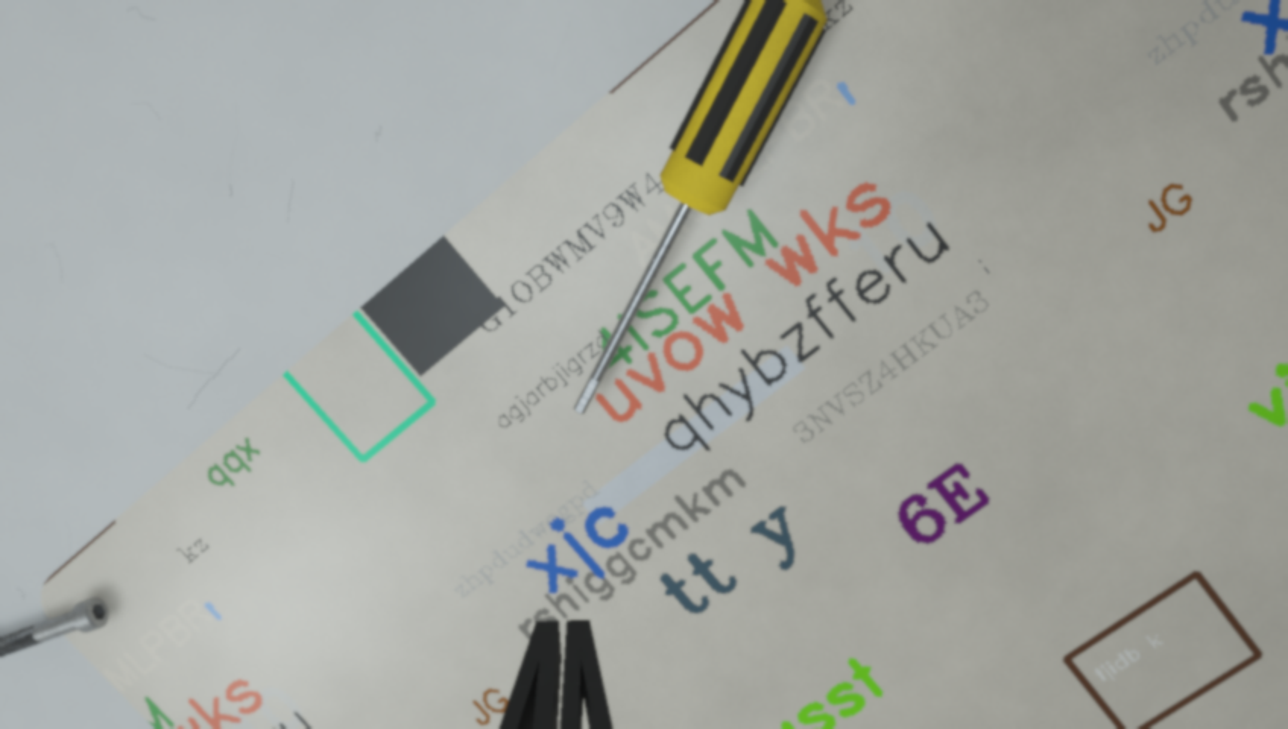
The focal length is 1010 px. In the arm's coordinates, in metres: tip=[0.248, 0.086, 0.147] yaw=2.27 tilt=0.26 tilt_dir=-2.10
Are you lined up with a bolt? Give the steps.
Bolt: at (58, 626)
Spot straight below the gripper: (633, 402)
Gap right in the picture ≈ -0.170 m
Gap up in the picture ≈ -0.065 m
Picture right, in the arm's axes = (cos(yaw), sin(yaw)) = (cos(2.27), sin(2.27)) = (-0.644, 0.765)
Picture up, in the arm's axes = (-sin(yaw), cos(yaw)) = (-0.765, -0.644)
Move = gap right · picture right + gap up · picture up = -0.170 · (-0.644, 0.765) + (-0.065) · (-0.765, -0.644) = (0.159, -0.088) m
Goal = tip + move = (0.248, 0.086) + (0.159, -0.088) = (0.407, -0.002) m
Distance to move = √(0.159² + (-0.088)²) = 0.182 m
Lined up (within 0.02 m)? 0.182 ≥ 0.02, so no
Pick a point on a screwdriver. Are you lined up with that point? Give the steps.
Screwdriver: at (726, 129)
Spot straight below the gripper: (633, 402)
Gap right in the picture ≈ 0.026 m
Gap up in the picture ≈ 0.072 m
Picture right, in the arm's axes = (cos(yaw), sin(yaw)) = (cos(2.27), sin(2.27)) = (-0.644, 0.765)
Picture up, in the arm's axes = (-sin(yaw), cos(yaw)) = (-0.765, -0.644)
Move = gap right · picture right + gap up · picture up = 0.026 · (-0.644, 0.765) + 0.072 · (-0.765, -0.644) = (-0.072, -0.026) m
Goal = tip + move = (0.248, 0.086) + (-0.072, -0.026) = (0.176, 0.060) m
Distance to move = √((-0.072)² + (-0.026)²) = 0.077 m
Lined up (within 0.02 m)? 0.077 ≥ 0.02, so no
